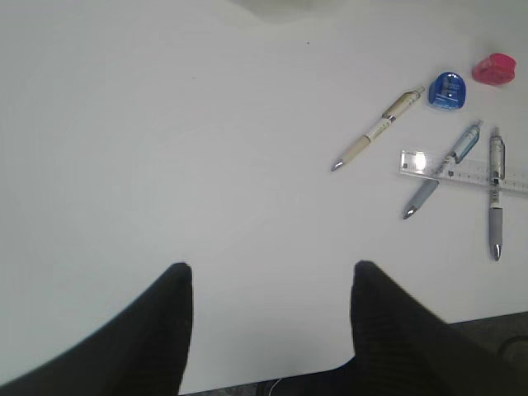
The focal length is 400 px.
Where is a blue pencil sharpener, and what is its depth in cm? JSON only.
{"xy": [448, 89], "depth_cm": 46.1}
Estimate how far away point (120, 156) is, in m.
0.438
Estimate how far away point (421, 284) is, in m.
0.421
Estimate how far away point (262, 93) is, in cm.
46.4
